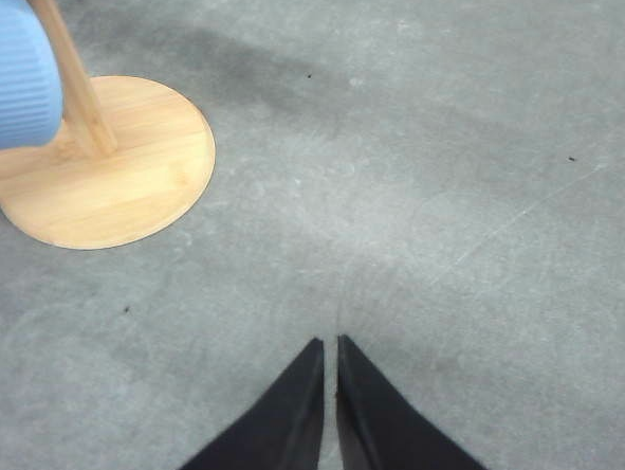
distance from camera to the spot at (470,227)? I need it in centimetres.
34.0 cm
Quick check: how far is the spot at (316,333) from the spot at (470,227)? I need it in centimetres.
13.6 cm
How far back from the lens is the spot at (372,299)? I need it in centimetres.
31.0 cm
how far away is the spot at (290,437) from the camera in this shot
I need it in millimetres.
78 mm
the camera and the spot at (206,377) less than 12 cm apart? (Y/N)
N
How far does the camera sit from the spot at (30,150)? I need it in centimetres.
34.0 cm
